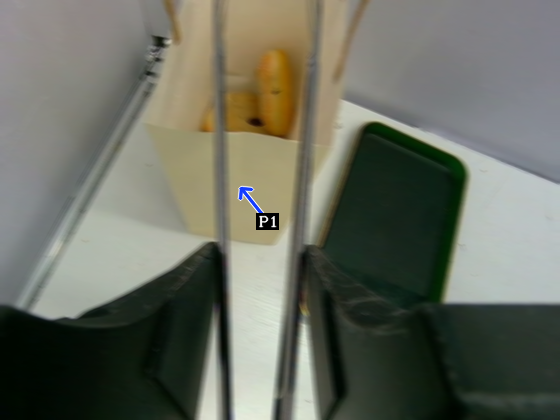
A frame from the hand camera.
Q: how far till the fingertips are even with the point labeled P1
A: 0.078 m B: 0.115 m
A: B
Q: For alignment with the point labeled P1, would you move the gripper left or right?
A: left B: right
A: A
